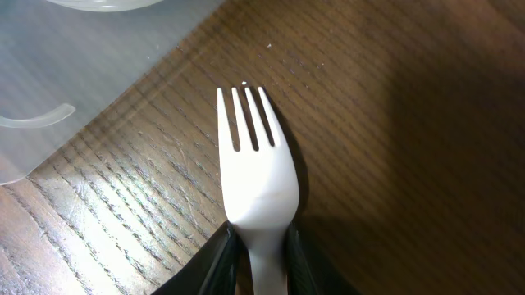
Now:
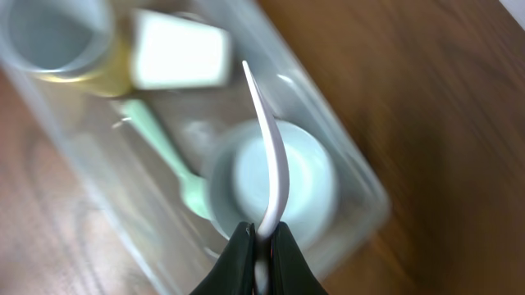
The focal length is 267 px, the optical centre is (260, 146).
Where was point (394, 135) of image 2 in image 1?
out of view
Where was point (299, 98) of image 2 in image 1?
out of view
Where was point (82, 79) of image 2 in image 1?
out of view
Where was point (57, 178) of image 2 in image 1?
out of view
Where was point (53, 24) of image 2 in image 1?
out of view
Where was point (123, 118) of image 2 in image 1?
out of view
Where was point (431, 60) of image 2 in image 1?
out of view
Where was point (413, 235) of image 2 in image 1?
out of view
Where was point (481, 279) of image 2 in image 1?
out of view
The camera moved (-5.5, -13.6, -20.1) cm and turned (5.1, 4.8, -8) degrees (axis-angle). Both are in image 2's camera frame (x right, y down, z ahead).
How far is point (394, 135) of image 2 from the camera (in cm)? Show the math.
In image 1: out of view, so can't triangulate
Depth by eye ~ 32.3 cm
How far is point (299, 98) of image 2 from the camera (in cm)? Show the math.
In image 1: out of view, so can't triangulate
Depth by eye ~ 31.8 cm
